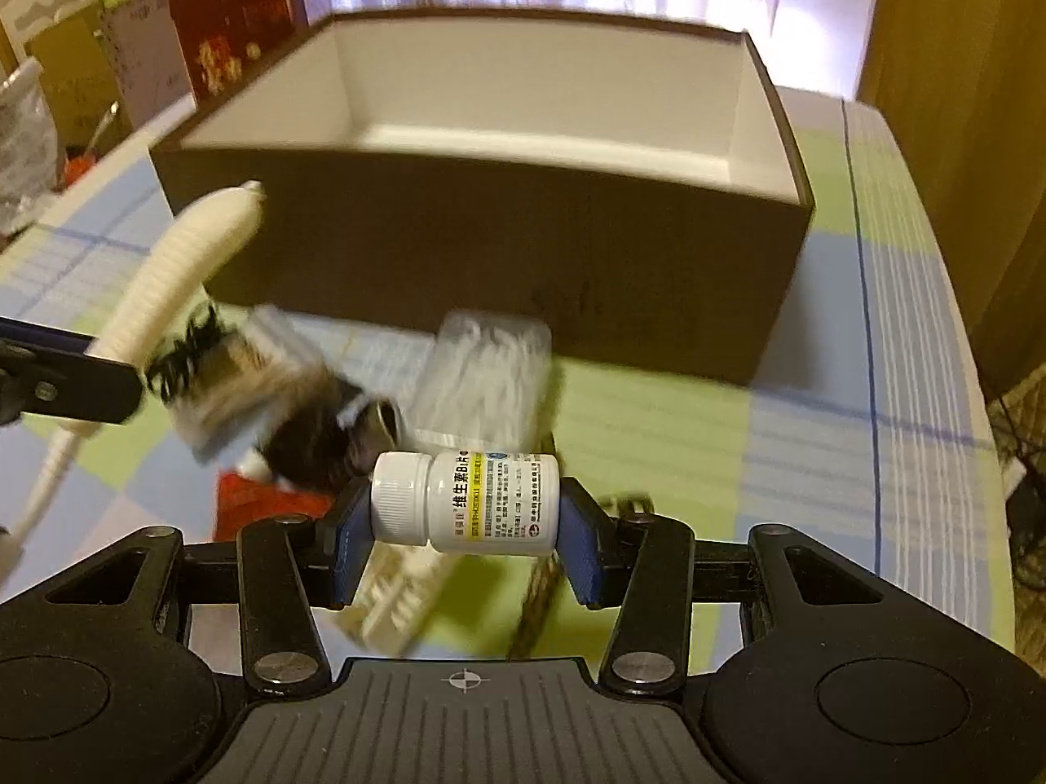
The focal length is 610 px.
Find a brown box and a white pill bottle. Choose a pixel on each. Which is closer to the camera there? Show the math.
Brown box: pixel (598, 177), depth ≈ 24.1 cm
White pill bottle: pixel (454, 500), depth ≈ 12.8 cm
Compare the depths: 12.8 < 24.1
Closer: white pill bottle
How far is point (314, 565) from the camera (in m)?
0.092
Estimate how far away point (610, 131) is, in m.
0.466
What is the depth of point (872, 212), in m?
0.401
